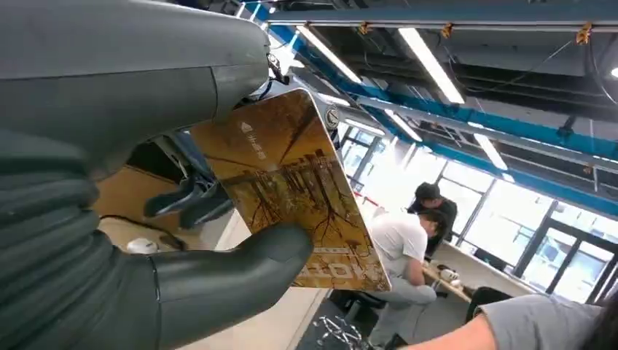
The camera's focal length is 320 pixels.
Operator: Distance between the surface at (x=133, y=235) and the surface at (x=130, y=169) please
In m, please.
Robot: Around 0.155 metres
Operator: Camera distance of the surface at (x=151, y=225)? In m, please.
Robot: Around 0.788 metres
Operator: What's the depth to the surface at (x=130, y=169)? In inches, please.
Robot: Around 29.2 inches
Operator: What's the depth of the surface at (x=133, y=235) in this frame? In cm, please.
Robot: Around 70.7 centimetres
